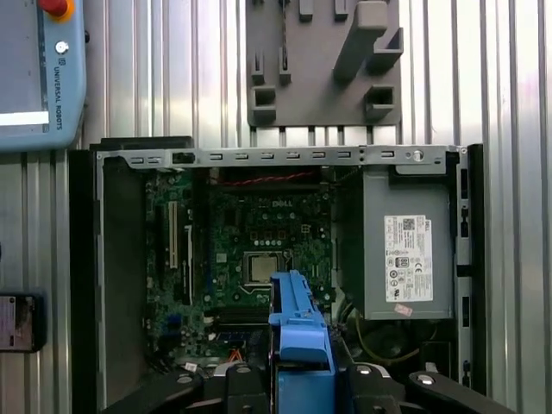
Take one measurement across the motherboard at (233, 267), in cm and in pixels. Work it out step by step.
Actual span ≈ 24.3 cm
Edge pixels: (147, 267), (331, 268)
Span in pixels = √((331 − 147)² + (268 − 267)²) = 184 px
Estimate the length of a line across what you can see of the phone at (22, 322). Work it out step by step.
Actual span ≈ 7.9 cm
Edge pixels: (22, 293), (22, 352)
Span in pixels = 352 − 293 = 59 px
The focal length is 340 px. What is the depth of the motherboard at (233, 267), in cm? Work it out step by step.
Depth = focal length × actual span ÷ span in pixels = 340 × 24.3 ÷ 184 = 44.9 cm
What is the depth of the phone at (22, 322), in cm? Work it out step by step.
Depth = focal length × actual span ÷ span in pixels = 340 × 7.9 ÷ 59 = 45.5 cm
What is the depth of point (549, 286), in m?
0.459
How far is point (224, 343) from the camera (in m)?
0.443
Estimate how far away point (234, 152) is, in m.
0.292
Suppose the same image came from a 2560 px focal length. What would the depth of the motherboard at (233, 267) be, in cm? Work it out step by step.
Depth = focal length × actual span ÷ span in pixels = 2560 × 24.3 ÷ 184 = 338.1 cm
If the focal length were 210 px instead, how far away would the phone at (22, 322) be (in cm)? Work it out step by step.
Depth = focal length × actual span ÷ span in pixels = 210 × 7.9 ÷ 59 = 28.1 cm
